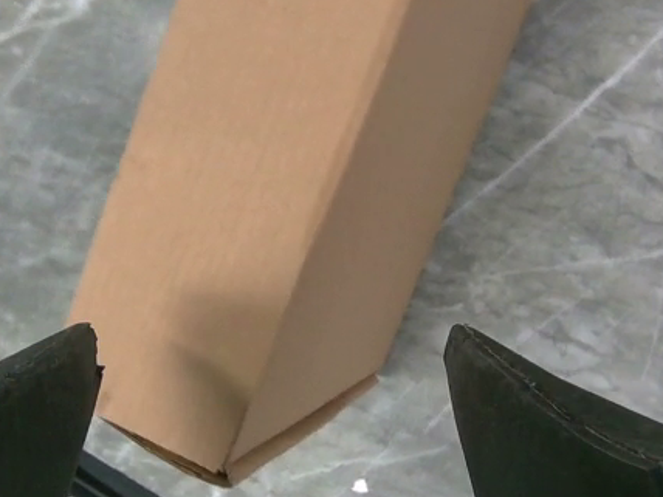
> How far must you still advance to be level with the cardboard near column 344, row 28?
2.9 inches in the pointing direction.
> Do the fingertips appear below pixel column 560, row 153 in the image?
Yes.
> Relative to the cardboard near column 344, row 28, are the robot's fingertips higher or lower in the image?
In the image, the robot's fingertips appear lower than the cardboard near column 344, row 28.
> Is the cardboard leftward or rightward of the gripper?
Right!
